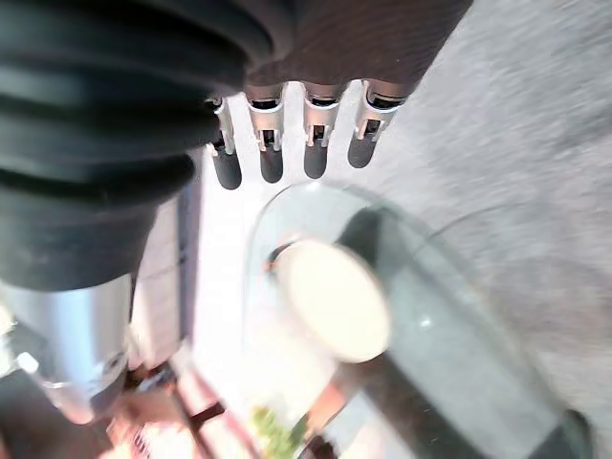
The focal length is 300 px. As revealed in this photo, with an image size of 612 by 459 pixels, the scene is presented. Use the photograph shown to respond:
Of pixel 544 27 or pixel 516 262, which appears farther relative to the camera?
pixel 516 262

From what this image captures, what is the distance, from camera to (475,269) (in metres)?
0.69

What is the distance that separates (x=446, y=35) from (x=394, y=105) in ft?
0.18

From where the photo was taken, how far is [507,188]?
1.960 feet

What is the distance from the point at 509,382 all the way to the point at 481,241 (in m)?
0.36

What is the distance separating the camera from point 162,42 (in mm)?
40

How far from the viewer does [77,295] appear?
0.213ft

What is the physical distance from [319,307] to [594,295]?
0.52 metres

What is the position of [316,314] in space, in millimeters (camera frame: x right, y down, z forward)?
(38, 112, 492)

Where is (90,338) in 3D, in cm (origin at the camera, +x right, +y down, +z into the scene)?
(-5.2, 2.4, 7.8)

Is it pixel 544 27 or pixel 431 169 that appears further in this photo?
pixel 431 169

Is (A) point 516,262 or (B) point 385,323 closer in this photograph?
(B) point 385,323

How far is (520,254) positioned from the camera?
2.036ft

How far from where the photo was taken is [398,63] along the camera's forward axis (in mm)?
77

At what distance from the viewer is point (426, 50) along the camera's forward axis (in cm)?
7.3

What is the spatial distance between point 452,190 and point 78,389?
73.3cm

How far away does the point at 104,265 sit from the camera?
0.203ft

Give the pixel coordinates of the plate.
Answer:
(333, 298)
